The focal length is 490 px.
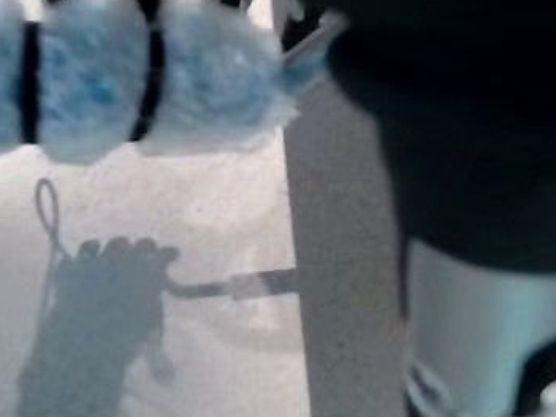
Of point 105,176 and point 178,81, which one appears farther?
point 105,176

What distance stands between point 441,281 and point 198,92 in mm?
107

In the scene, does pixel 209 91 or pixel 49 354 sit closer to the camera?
pixel 209 91

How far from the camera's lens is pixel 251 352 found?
0.461 metres

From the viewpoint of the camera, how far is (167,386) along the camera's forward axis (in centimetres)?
42.2

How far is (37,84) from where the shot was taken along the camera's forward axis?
15.0 cm

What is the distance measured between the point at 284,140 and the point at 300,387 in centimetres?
24.2

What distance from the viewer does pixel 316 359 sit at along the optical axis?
49.2 cm

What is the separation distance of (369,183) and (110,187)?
0.876ft

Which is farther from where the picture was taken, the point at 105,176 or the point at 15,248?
the point at 105,176

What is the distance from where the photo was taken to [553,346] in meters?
0.110

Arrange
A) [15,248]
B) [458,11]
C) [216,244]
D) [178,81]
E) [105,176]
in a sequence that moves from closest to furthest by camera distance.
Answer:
[458,11]
[178,81]
[15,248]
[105,176]
[216,244]

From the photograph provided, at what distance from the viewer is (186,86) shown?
168 mm

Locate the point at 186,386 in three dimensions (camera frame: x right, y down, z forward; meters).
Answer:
(-0.082, 0.160, 0.430)

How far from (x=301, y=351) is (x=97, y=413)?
0.655ft

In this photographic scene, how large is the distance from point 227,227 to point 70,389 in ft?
0.641

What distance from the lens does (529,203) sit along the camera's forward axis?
9.8 cm

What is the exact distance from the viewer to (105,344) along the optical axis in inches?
15.75

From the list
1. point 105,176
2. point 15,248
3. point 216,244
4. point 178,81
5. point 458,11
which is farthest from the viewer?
point 216,244

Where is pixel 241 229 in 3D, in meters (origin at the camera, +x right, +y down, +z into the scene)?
(-0.035, 0.020, 0.465)

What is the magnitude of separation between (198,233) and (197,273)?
3.6 centimetres

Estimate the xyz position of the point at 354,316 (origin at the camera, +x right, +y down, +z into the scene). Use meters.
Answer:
(0.076, 0.111, 0.515)

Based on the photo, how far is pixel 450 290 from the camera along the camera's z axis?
0.097 metres
